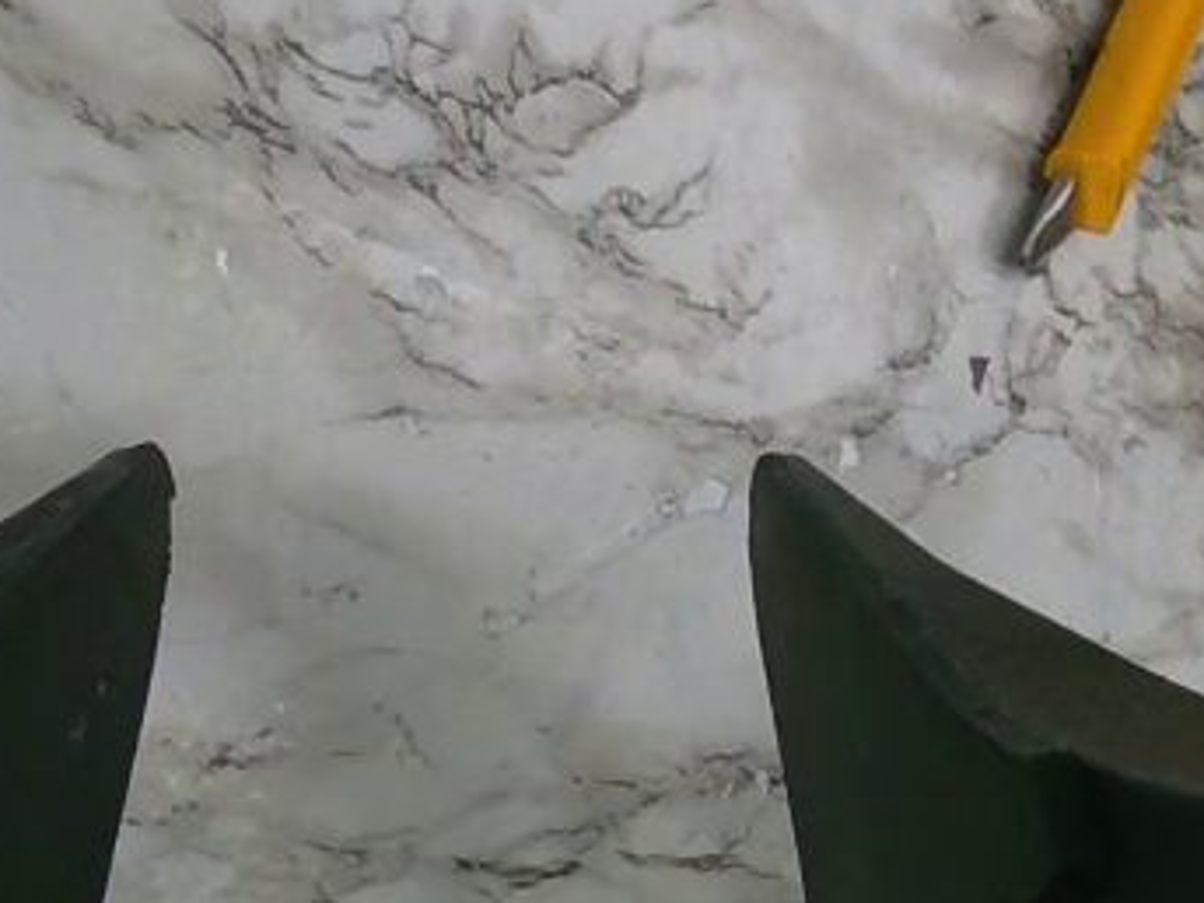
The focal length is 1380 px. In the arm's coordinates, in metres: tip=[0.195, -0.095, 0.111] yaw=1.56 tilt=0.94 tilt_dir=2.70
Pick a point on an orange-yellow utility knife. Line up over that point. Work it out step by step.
Orange-yellow utility knife: at (1163, 12)
Going straight down, the gripper lands at: (182, 396)
Error right in the image ≈ 0.238 m
Error up in the image ≈ 0.083 m
Image right, in the arm's axes = (cos(yaw), sin(yaw)) = (cos(1.56), sin(1.56)) = (0.011, 1.000)
Image up, in the arm's axes = (-sin(yaw), cos(yaw)) = (-1.000, 0.011)
Move = error right × image right + error up × image up = 0.238 × (0.011, 1.000) + 0.083 × (-1.000, 0.011) = (-0.080, 0.239) m
New position = tip + move = (0.195, -0.095) + (-0.080, 0.239) = (0.115, 0.144) m
Distance to move = √((-0.080)² + 0.239²) = 0.252 m
Already lined up (within 0.02 m)? 0.252 ≥ 0.02, so no
